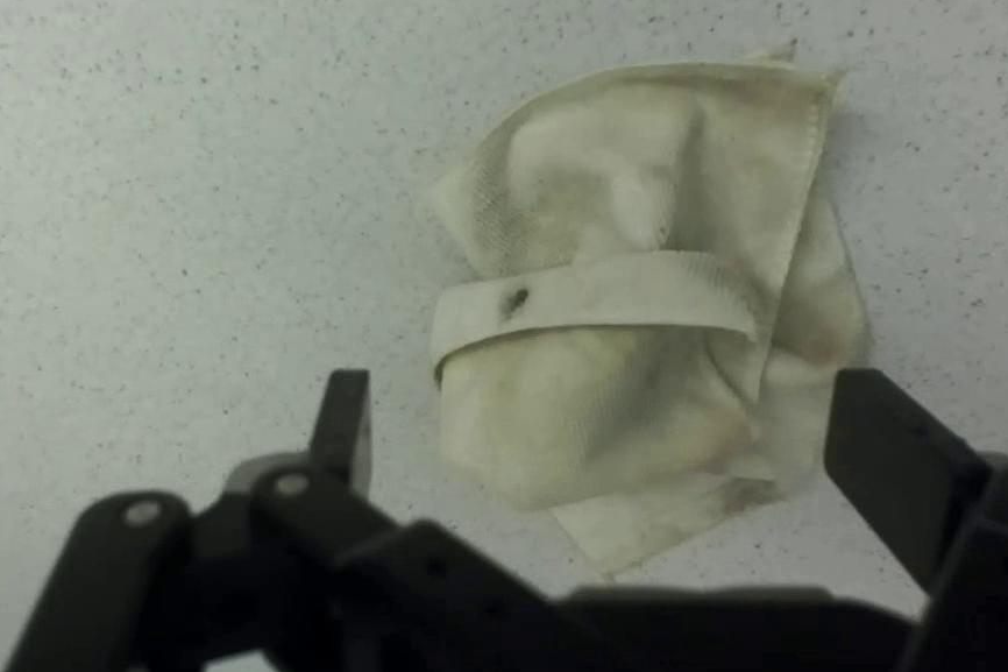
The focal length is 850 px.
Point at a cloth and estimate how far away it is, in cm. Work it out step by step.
Pixel: (652, 334)
Edge pixels: (432, 339), (856, 293)
Size in the image = √((856 − 432)² + (339 − 293)²) = 426 px
Physical size ≈ 16.1 cm
Depth = focal length × physical size / size in the image = 850 × 16.1 / 426 = 32.1 cm
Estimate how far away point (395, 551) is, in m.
0.094
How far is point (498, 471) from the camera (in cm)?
32.4
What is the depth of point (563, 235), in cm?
32.6
